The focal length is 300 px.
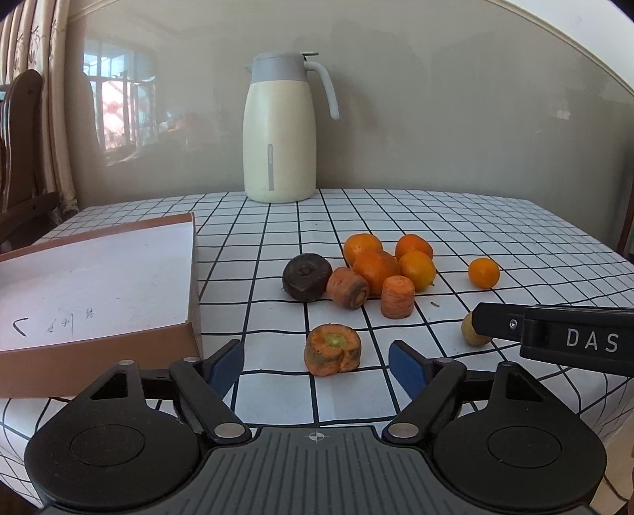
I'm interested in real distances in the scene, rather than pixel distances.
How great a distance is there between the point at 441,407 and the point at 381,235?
327 mm

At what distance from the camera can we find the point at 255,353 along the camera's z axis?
0.192 meters

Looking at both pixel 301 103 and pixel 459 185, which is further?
pixel 459 185

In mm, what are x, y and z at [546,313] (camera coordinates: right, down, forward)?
(93, 16, 93)

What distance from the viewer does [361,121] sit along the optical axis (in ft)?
1.832

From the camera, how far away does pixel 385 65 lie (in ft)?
1.644

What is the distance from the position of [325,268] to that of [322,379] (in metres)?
0.098

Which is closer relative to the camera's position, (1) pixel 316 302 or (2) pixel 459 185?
(1) pixel 316 302

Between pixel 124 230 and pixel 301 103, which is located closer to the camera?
pixel 124 230

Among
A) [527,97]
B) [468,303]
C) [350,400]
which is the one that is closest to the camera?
[350,400]

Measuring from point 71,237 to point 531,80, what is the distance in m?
1.004

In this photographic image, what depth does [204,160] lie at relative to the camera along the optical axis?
571mm

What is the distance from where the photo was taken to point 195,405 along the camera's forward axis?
0.224ft

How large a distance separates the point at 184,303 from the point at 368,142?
0.510m

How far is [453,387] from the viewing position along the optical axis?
7.6 centimetres

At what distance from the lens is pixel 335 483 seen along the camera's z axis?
4.5 centimetres

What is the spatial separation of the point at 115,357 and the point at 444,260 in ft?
1.073

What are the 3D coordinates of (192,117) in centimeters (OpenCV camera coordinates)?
(-26.5, -33.1, 52.5)

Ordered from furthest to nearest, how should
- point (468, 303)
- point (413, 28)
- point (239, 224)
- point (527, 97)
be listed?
point (527, 97) → point (413, 28) → point (239, 224) → point (468, 303)

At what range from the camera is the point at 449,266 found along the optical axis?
30.6 centimetres

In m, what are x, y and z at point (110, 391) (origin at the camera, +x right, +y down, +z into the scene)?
(-0.066, 0.037, 0.072)

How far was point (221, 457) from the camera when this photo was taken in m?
0.050

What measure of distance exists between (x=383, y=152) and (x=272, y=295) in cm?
47.4
